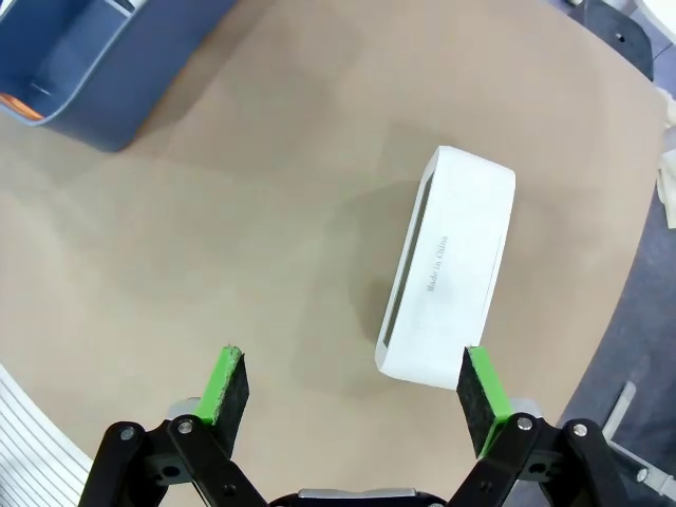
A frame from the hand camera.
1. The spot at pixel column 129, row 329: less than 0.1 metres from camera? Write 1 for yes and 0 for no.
0
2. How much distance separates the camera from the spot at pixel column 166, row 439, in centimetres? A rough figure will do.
9 centimetres.
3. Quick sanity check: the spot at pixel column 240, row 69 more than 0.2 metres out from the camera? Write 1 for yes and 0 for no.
1
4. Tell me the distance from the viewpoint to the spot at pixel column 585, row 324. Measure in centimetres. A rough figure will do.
26 centimetres.
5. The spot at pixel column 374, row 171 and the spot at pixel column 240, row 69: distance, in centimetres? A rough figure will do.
14 centimetres.
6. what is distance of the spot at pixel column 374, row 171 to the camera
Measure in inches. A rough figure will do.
11 inches.
